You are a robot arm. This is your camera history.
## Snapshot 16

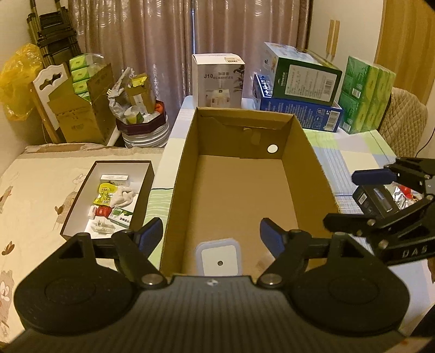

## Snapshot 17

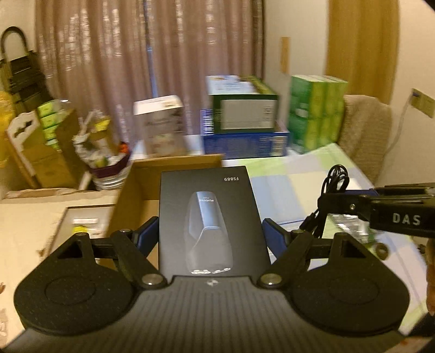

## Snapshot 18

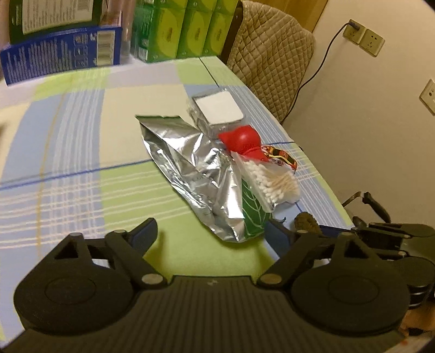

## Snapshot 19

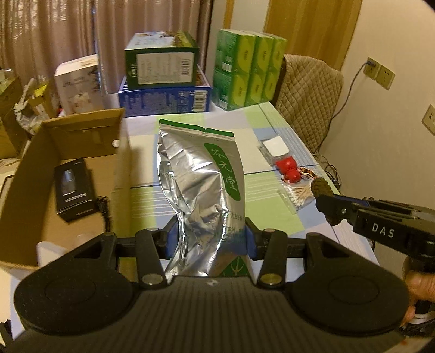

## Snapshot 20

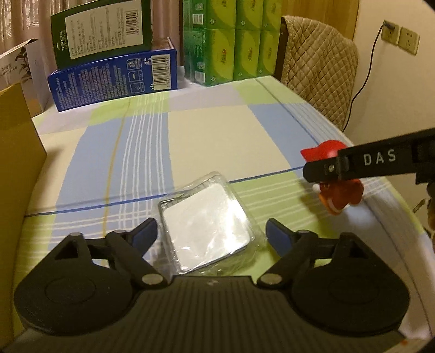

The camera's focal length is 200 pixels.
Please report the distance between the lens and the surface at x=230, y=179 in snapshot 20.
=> Looks like 8.9 inches.
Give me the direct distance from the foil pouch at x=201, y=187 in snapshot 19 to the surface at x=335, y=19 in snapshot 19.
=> ~39.4 inches
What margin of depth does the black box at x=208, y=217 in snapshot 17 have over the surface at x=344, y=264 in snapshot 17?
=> The black box at x=208, y=217 in snapshot 17 is 3.1 inches farther back.
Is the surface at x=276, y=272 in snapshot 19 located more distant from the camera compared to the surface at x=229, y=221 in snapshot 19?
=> No.
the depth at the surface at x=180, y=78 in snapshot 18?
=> Estimated at 14.5 inches.
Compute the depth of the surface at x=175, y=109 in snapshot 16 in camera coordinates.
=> Its depth is about 63.5 inches.
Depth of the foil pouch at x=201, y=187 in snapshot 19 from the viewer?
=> 5.5 inches, roughly.
